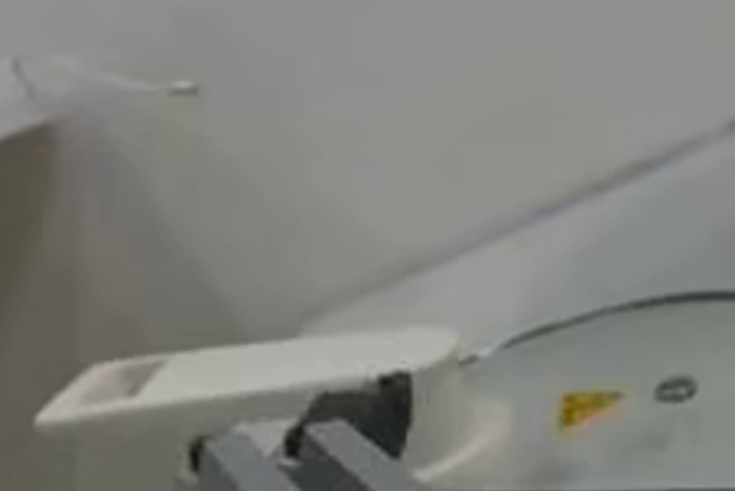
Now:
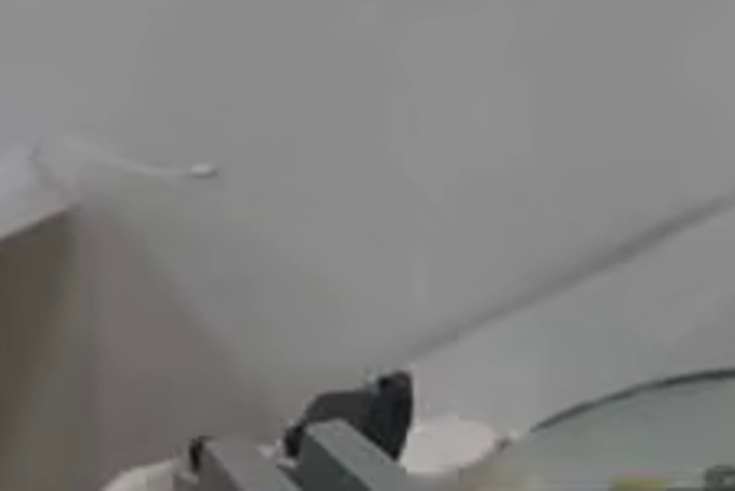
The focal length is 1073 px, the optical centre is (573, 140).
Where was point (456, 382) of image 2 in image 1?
[432, 303]
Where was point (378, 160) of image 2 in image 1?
[362, 84]
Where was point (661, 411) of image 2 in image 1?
[625, 331]
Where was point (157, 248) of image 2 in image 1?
[140, 164]
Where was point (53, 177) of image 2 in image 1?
[35, 89]
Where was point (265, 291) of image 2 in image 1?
[245, 210]
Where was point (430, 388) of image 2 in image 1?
[405, 309]
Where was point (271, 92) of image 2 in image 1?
[257, 12]
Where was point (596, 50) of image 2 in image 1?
out of view
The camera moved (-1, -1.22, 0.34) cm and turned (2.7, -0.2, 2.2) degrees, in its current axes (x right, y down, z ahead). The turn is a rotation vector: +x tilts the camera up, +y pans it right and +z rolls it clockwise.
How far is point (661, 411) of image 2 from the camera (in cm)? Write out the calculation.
Match in image 1: (625, 331)
Lens distortion: small
With the camera's turn undone = (625, 331) rotated by (-2.7, 0.2, -2.2) degrees = (638, 381)
Parallax in y = 381 - 411 = -30 px
Pixels from centre = 381 - 140 = 241 px
Depth = (focal length * move down - pixels from centre * move ahead) / parallax = (1073 * (-1.22) - 241 * 0.34) / (-30) = (-1309.06 - 81.94) / (-30) = -1391 / (-30) = 46.4 cm
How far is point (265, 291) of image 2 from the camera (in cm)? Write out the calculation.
Match in image 1: (245, 210)
Lens distortion: small
With the camera's turn undone = (245, 210) rotated by (-2.7, 0.2, -2.2) degrees = (252, 273)
Parallax in y = 273 - 291 = -18 px
Pixels from centre = 273 - 140 = 133 px
Depth = (focal length * move down - pixels from centre * move ahead) / parallax = (1073 * (-1.22) - 133 * 0.34) / (-18) = (-1309.06 - 45.22) / (-18) = -1354.28 / (-18) = 75.2 cm
